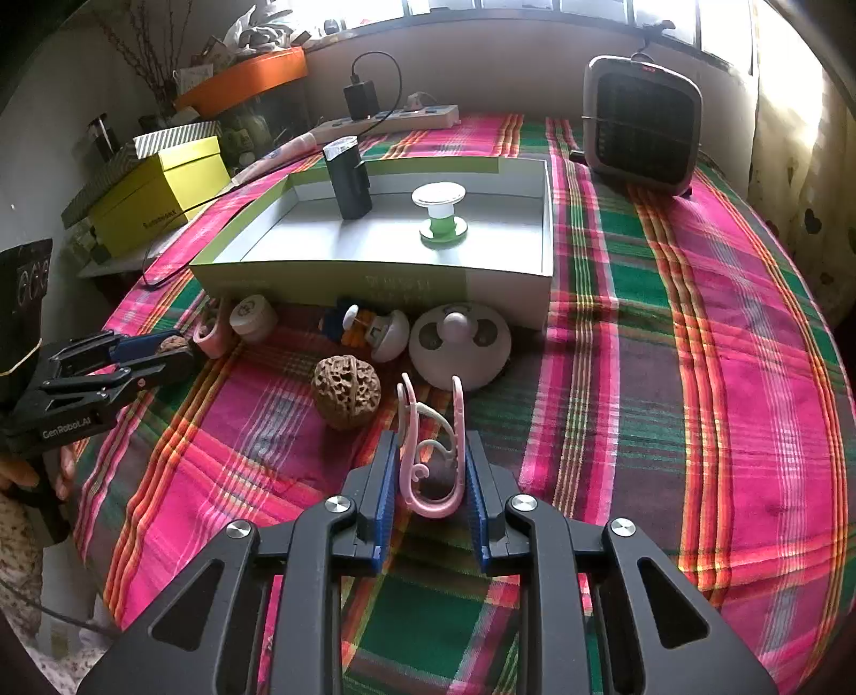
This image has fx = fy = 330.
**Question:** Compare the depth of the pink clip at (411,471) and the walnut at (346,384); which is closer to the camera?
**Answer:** the pink clip

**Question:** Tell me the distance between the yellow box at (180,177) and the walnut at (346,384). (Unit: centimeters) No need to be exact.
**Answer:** about 48 cm

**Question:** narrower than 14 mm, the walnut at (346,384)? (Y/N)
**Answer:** N

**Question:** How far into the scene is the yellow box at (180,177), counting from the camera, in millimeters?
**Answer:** about 331 mm

